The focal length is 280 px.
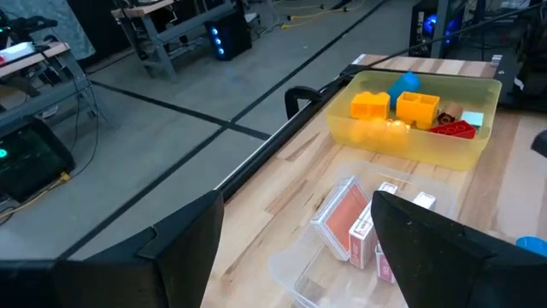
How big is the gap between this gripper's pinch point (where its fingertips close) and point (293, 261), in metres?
0.294

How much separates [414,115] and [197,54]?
13.677 feet

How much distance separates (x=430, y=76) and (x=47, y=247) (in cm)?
224.8

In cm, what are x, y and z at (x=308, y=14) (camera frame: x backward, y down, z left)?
(-454.3, -233.8, -54.3)

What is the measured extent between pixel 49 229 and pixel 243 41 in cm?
300.9

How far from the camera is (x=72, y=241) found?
1728 mm

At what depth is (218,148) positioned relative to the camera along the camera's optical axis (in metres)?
2.163

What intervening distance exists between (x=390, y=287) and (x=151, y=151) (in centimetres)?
234.8

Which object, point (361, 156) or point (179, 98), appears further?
point (179, 98)

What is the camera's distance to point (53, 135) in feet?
7.347

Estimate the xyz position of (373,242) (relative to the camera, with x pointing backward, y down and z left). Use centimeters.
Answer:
(-32.5, 10.1, -11.6)

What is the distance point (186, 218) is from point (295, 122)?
54.3 cm

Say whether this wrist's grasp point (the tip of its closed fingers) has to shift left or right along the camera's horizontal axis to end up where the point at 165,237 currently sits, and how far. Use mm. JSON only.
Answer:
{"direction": "left", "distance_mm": 37}

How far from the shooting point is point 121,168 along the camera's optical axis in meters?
2.244

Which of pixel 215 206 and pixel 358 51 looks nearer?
pixel 215 206

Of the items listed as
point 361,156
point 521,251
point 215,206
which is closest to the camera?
point 521,251

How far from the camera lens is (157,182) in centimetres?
199.3

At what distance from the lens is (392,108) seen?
0.549 m

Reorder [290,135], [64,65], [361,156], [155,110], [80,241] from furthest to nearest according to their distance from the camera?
1. [155,110]
2. [64,65]
3. [80,241]
4. [290,135]
5. [361,156]

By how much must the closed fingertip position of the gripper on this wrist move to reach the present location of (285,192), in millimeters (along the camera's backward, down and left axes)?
(-368, 42, -7)

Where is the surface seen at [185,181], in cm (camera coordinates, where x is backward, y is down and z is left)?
(-193.2, 17.5, 63.0)

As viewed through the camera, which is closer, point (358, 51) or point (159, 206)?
point (159, 206)

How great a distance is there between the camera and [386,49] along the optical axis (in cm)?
287.5

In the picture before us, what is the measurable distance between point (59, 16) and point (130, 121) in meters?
2.811

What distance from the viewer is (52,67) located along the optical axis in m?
2.410

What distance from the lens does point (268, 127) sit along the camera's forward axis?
2237mm

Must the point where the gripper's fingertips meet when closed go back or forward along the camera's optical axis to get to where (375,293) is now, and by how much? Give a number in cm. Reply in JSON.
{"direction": "forward", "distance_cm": 21.2}
